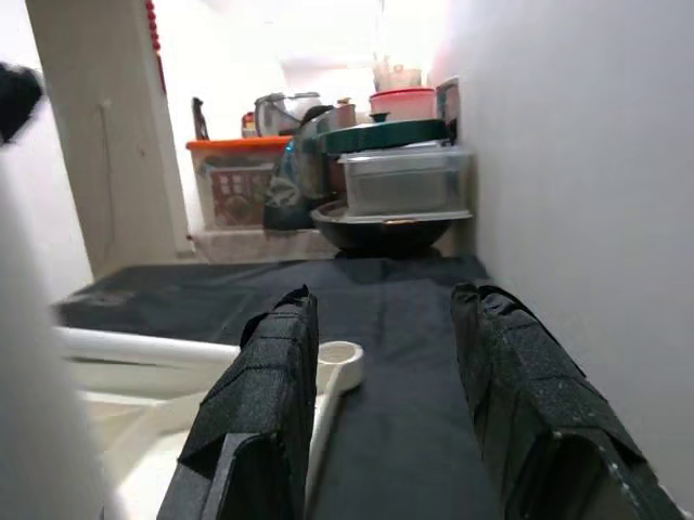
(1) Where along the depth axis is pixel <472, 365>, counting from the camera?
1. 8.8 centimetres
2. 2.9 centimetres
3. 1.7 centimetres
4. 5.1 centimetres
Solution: 1
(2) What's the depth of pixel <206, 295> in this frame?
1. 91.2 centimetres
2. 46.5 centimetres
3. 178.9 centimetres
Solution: 1
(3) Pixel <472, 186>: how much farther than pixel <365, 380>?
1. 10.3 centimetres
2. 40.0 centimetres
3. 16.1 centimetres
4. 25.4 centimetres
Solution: 2
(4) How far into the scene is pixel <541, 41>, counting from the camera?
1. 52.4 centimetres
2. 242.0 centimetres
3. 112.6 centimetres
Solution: 1
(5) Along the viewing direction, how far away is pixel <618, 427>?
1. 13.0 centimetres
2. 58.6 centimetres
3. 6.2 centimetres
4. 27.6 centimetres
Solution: 3
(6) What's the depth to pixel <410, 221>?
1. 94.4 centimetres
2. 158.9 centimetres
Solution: 1
